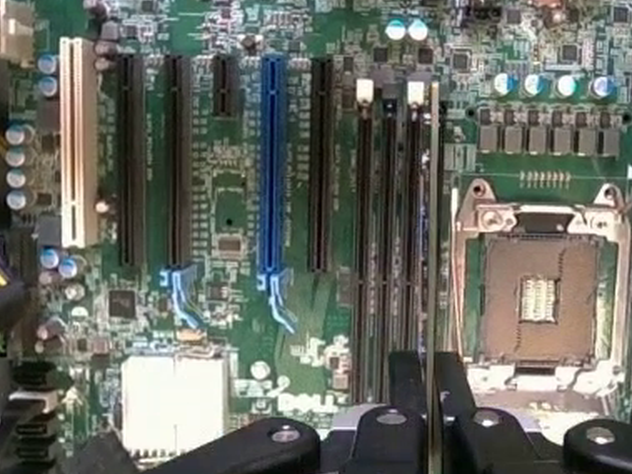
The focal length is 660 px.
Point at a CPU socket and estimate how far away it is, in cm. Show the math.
Position in the image: (541, 286)
Edges: (535, 401), (543, 203)
Size in pixels = √((543 − 535)² + (401 − 203)²) = 198 px
Physical size ≈ 8.7 cm
Depth = focal length × physical size / size in pixels = 660 × 8.7 / 198 = 29.0 cm
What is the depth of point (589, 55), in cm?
27.6
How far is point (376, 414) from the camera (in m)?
0.121
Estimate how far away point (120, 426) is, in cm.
29.2
